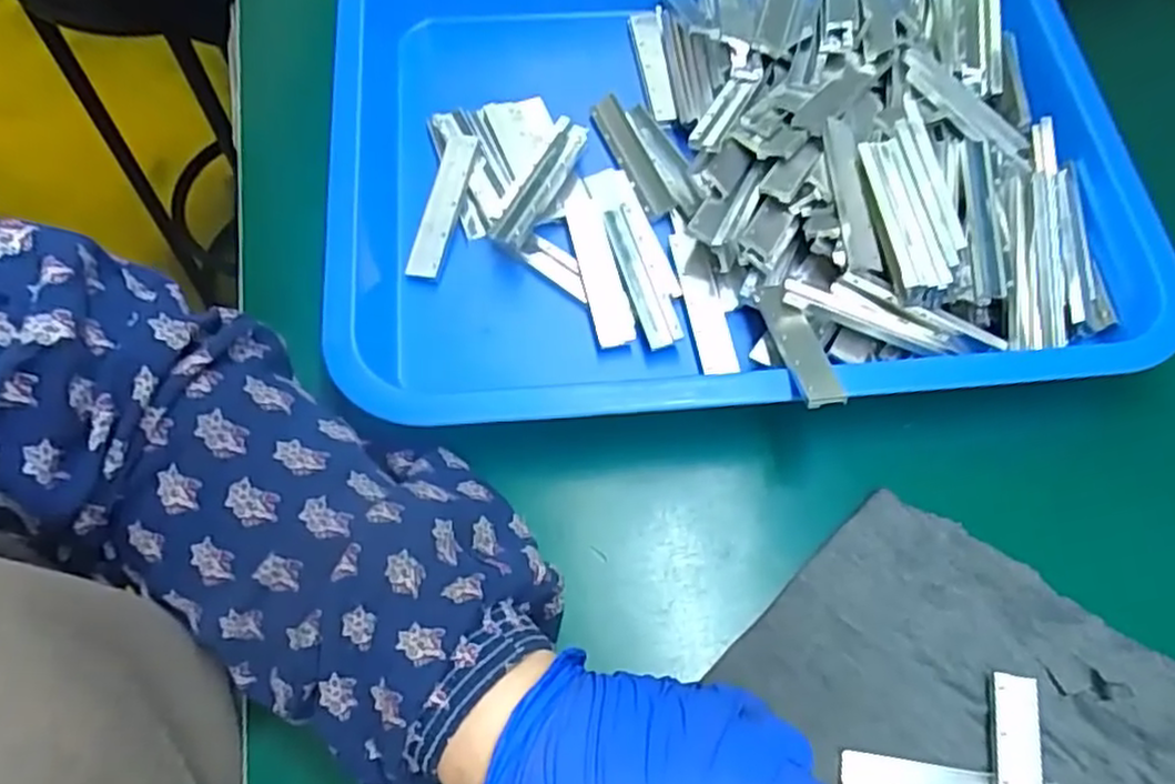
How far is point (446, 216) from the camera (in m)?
0.372
